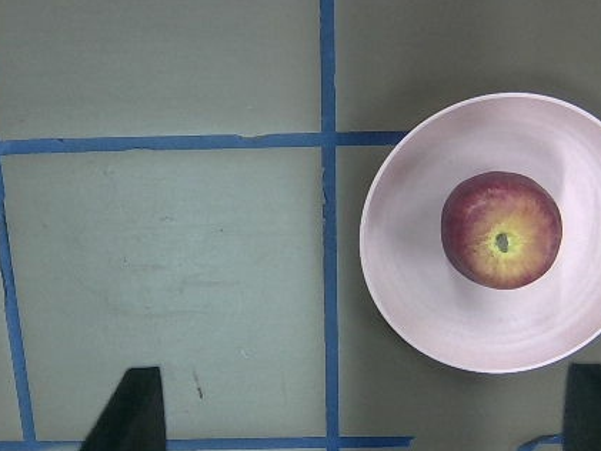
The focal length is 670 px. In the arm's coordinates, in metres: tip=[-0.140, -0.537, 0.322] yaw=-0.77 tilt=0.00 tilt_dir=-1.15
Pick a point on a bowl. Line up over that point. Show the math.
Bowl: at (468, 326)
Going straight down, the gripper lands at: (339, 180)
Offset right in the image ≈ 0.095 m
Offset up in the image ≈ -0.109 m
Image right, in the arm's axes = (cos(yaw), sin(yaw)) = (cos(-0.77), sin(-0.77)) = (0.718, -0.696)
Image up, in the arm's axes = (-sin(yaw), cos(yaw)) = (0.696, 0.718)
Move = offset right · image right + offset up · image up = 0.095 · (0.718, -0.696) + (-0.109) · (0.696, 0.718) = (-0.008, -0.144) m
Goal = tip + move = (-0.140, -0.537) + (-0.008, -0.144) = (-0.148, -0.681) m
Distance to move = √((-0.008)² + (-0.144)²) = 0.144 m
Lined up already (within 0.02 m)? 0.144 ≥ 0.02, so no
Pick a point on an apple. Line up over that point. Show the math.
Apple: at (500, 219)
Going straight down, the gripper lands at: (339, 180)
Offset right in the image ≈ 0.097 m
Offset up in the image ≈ -0.014 m
Image right, in the arm's axes = (cos(yaw), sin(yaw)) = (cos(-0.77), sin(-0.77)) = (0.718, -0.696)
Image up, in the arm's axes = (-sin(yaw), cos(yaw)) = (0.696, 0.718)
Move = offset right · image right + offset up · image up = 0.097 · (0.718, -0.696) + (-0.014) · (0.696, 0.718) = (0.060, -0.078) m
Goal = tip + move = (-0.140, -0.537) + (0.060, -0.078) = (-0.080, -0.615) m
Distance to move = √(0.060² + (-0.078)²) = 0.098 m
Lined up already (within 0.02 m)? 0.098 ≥ 0.02, so no
